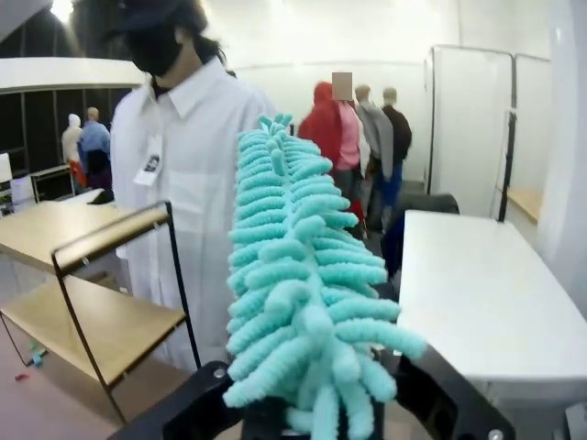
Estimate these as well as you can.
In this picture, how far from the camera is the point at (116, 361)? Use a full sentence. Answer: As far as I can tell, the point at (116, 361) is 0.40 meters from the camera.
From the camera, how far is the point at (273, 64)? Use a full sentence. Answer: The range from the camera to the point at (273, 64) is 4.99 meters.
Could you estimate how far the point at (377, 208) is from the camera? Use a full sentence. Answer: The point at (377, 208) has a depth from the camera of 3.42 meters.
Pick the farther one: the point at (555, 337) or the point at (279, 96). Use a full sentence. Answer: Comparing the point at (555, 337) with the point at (279, 96), the object at greater depth is the point at (279, 96).
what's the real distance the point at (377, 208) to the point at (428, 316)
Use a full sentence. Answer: Measured point to point, the point at (377, 208) and the point at (428, 316) are 2.75 meters apart.
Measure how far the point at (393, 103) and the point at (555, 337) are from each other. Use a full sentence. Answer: The point at (555, 337) lies at a distance from the point at (393, 103) of about 2.99 meters.
